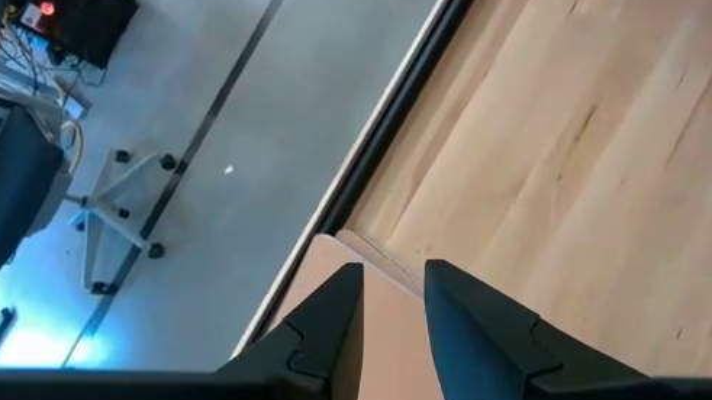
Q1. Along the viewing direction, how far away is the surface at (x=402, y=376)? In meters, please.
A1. About 0.395 meters

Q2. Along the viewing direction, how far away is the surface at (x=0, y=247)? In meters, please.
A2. About 1.611 meters

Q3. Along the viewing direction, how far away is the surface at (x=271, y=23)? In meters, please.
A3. About 2.090 meters

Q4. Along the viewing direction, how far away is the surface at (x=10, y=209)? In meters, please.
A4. About 1.582 meters

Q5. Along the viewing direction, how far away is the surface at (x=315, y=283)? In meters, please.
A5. About 0.466 meters

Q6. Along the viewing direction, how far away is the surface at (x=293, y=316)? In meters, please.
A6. About 0.075 meters

